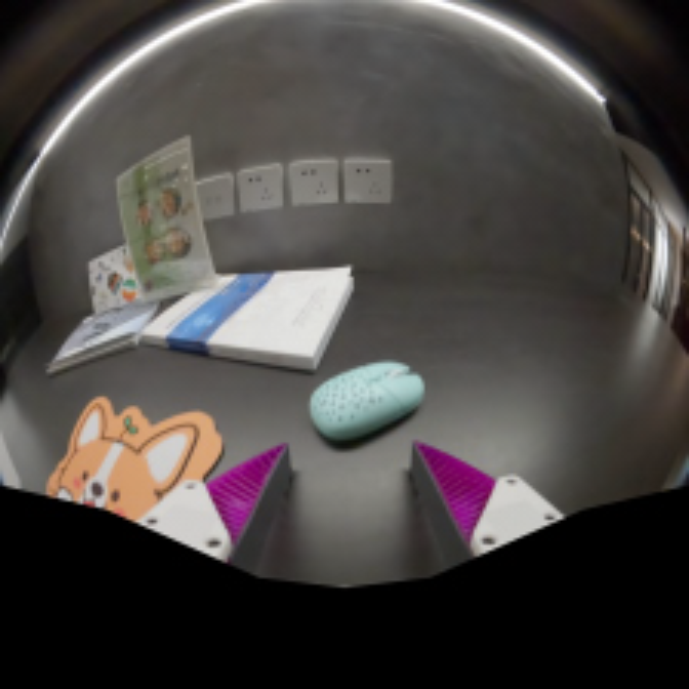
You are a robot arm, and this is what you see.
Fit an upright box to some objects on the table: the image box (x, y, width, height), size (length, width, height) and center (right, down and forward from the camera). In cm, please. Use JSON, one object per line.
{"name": "light blue computer mouse", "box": [311, 363, 113, 77], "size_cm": [9.9, 5.0, 3.6], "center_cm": [2.1, 5.1, 23.0]}

